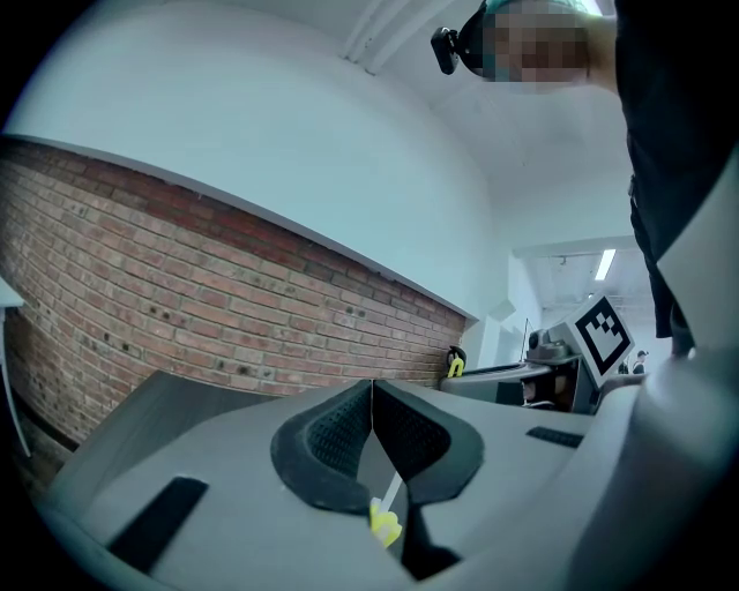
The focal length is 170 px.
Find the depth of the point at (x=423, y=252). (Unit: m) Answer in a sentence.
From where the picture was taken, the point at (x=423, y=252) is about 0.929 m away.

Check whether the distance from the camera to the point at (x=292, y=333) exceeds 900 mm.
nope

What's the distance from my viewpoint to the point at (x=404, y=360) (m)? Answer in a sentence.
The depth of the point at (x=404, y=360) is 1.045 m.

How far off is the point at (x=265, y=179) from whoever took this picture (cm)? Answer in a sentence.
The z-distance from the camera to the point at (x=265, y=179) is 49.0 cm.

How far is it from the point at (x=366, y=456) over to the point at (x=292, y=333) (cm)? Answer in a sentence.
A straight line from the point at (x=366, y=456) to the point at (x=292, y=333) would be 53.2 cm long.

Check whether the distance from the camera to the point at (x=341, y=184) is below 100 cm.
yep

